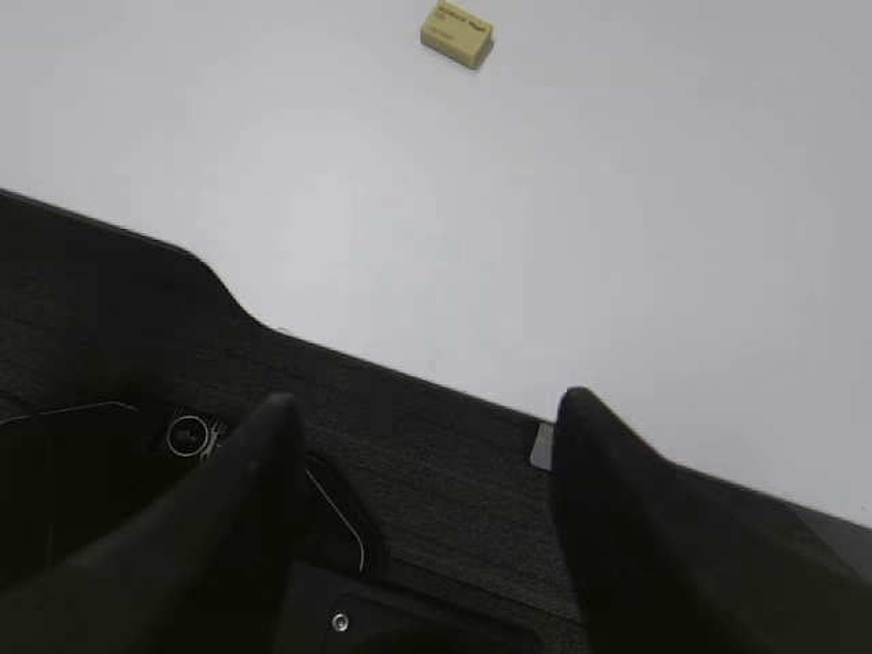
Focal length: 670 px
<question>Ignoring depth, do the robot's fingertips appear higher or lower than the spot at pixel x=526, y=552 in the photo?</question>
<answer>The robot's fingertips are higher in the photo.</answer>
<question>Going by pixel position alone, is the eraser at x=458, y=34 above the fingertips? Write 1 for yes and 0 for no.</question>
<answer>1.</answer>
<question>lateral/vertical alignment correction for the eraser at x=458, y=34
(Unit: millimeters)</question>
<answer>Just 19 mm right and 56 mm up.</answer>
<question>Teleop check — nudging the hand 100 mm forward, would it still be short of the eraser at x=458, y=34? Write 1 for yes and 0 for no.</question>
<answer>1</answer>
